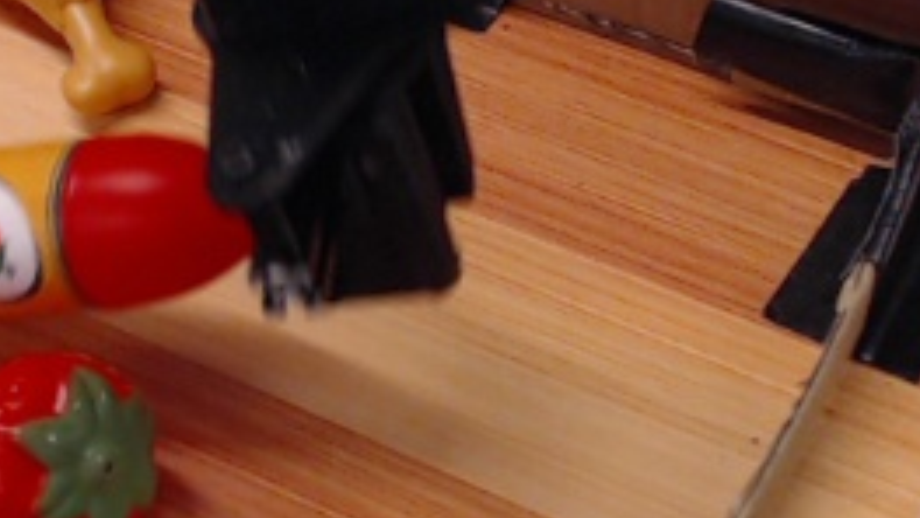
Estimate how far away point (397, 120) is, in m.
0.34
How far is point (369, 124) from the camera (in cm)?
33.7
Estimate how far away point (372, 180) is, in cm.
34.3
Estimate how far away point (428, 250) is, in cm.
35.9
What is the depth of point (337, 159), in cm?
34.0
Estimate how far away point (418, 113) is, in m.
0.38
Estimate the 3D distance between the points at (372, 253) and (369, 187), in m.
0.03
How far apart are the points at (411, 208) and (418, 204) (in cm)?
0.2
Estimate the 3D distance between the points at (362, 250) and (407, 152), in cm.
2.9
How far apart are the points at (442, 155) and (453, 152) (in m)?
0.002
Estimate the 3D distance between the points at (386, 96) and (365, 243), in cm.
3.5
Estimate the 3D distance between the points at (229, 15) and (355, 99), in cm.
2.5
